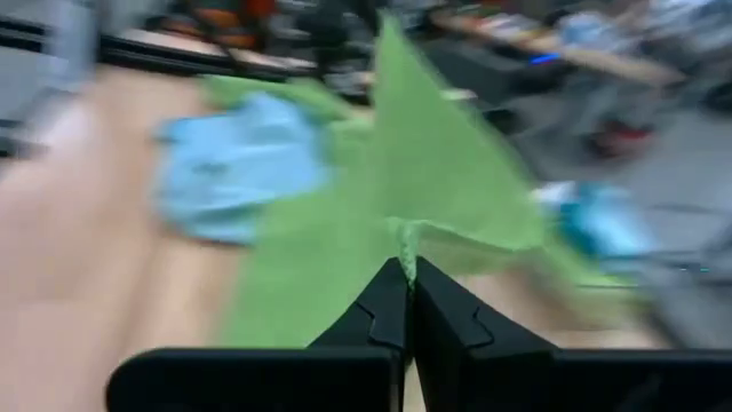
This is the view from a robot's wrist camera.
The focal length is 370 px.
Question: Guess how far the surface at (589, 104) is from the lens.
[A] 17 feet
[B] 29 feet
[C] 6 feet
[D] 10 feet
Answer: D

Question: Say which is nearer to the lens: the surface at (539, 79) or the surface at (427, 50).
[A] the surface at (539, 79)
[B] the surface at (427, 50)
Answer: B

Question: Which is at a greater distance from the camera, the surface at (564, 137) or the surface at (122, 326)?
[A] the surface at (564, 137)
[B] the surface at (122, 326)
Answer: A

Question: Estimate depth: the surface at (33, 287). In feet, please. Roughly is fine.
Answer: 1 foot

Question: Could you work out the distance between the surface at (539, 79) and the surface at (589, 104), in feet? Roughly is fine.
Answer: 2 feet

